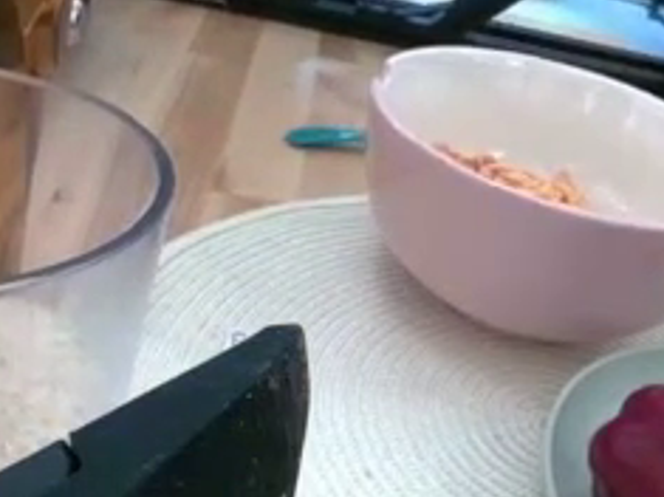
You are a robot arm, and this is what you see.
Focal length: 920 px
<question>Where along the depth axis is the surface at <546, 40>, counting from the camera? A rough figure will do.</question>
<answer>83 centimeters or so.</answer>
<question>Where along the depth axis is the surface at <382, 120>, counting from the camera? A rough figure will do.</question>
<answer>38 centimeters or so.</answer>
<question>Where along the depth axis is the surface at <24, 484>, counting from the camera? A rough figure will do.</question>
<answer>7 centimeters or so.</answer>
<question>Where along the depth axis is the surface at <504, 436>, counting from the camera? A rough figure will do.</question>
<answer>36 centimeters or so.</answer>
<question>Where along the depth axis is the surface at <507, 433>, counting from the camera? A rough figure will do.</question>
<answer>36 centimeters or so.</answer>
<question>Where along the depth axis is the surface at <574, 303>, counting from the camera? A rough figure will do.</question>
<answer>37 centimeters or so.</answer>
